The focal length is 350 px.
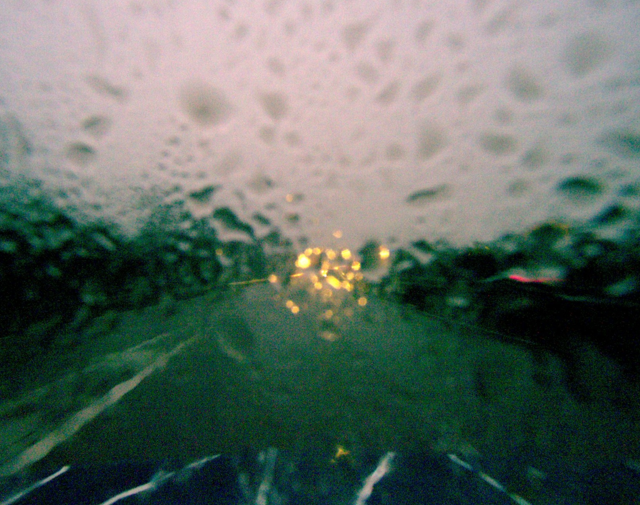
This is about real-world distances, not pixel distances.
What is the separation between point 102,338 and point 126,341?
3.90ft

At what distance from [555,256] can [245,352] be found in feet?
129

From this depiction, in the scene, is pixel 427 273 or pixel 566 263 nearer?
pixel 566 263

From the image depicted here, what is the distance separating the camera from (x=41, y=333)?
9.90 meters

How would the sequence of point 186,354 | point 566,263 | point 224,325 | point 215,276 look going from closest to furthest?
point 186,354, point 224,325, point 566,263, point 215,276

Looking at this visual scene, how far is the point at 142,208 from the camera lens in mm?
54359

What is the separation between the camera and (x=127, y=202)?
5422 centimetres

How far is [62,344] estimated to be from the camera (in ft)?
26.5

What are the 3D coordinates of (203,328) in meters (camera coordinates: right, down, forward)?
(-3.64, 2.36, 10.26)

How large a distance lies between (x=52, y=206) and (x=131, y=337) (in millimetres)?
11484

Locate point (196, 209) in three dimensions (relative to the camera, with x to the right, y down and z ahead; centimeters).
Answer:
(-2563, -880, 6943)

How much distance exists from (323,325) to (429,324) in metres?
3.25

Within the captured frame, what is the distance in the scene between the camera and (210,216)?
6826 centimetres

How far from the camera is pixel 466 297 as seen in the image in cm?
1242

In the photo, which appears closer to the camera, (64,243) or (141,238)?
(64,243)

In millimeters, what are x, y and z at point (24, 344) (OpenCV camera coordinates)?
(-7993, 2446, 8279)

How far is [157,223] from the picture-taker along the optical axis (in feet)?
181

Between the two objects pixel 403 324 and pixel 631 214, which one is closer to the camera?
pixel 403 324

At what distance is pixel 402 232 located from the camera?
10.9ft

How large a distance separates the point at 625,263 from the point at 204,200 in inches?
2466

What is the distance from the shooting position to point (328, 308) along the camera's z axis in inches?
623

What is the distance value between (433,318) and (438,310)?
52.8 inches

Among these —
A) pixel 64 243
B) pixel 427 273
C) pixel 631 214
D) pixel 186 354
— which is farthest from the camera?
pixel 427 273
